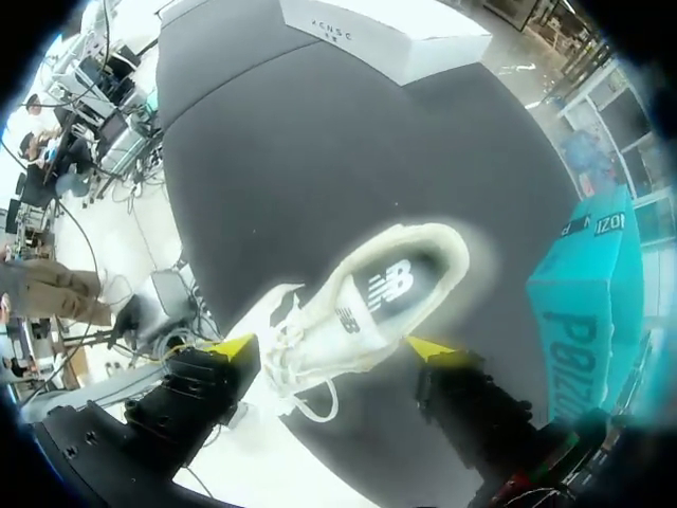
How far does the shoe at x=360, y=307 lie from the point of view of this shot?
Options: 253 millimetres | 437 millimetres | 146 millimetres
146 millimetres
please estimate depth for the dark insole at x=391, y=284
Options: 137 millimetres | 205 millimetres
205 millimetres
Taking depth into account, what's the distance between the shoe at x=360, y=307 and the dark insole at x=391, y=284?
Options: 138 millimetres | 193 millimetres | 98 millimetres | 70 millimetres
70 millimetres
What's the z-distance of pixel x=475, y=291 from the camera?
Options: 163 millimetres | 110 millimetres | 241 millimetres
241 millimetres
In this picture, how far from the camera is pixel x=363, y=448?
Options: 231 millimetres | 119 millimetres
231 millimetres
